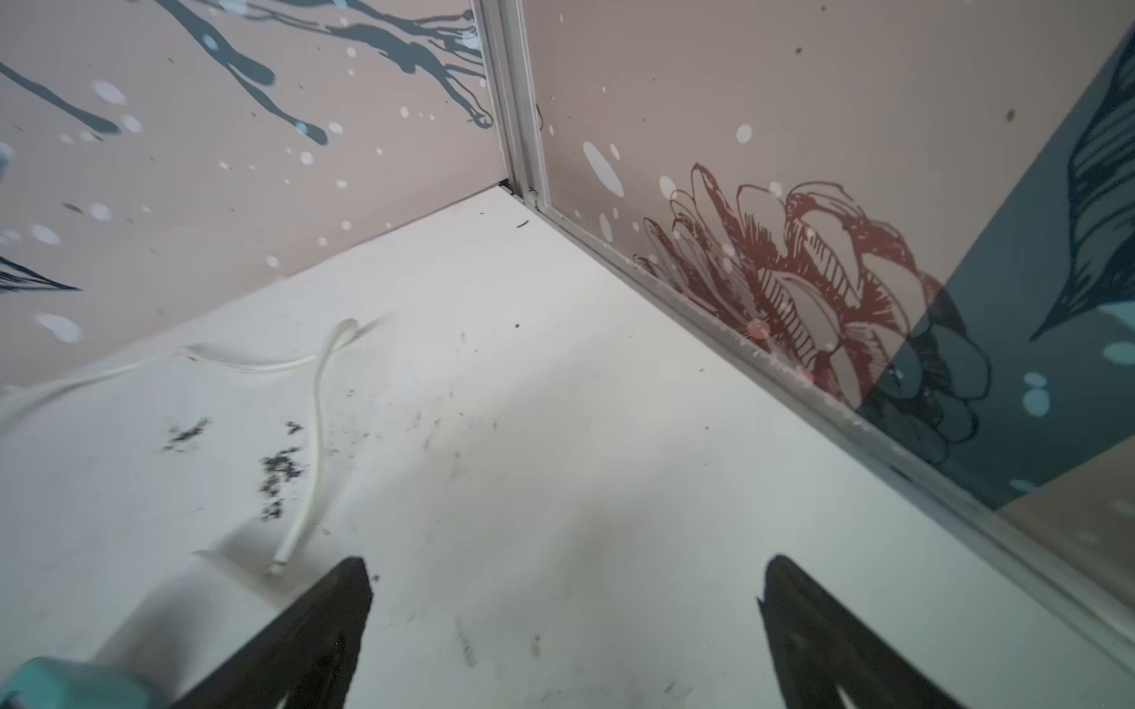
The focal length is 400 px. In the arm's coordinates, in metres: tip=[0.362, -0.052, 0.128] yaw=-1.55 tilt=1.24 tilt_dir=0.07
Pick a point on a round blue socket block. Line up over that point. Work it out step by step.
Round blue socket block: at (96, 683)
Going straight down, the gripper lands at: (594, 661)
Error right in the image ≈ -0.178 m
Error up in the image ≈ -0.009 m
Image right, in the arm's axes = (cos(yaw), sin(yaw)) = (cos(-1.55), sin(-1.55)) = (0.021, -1.000)
Image up, in the arm's axes = (-sin(yaw), cos(yaw)) = (1.000, 0.021)
Move = error right · image right + error up · image up = -0.178 · (0.021, -1.000) + (-0.009) · (1.000, 0.021) = (-0.013, 0.178) m
Goal = tip + move = (0.362, -0.052) + (-0.013, 0.178) = (0.349, 0.126) m
Length of the move = √((-0.013)² + 0.178²) = 0.178 m
Lined up to begin with (within 0.02 m)? 0.178 ≥ 0.02, so no
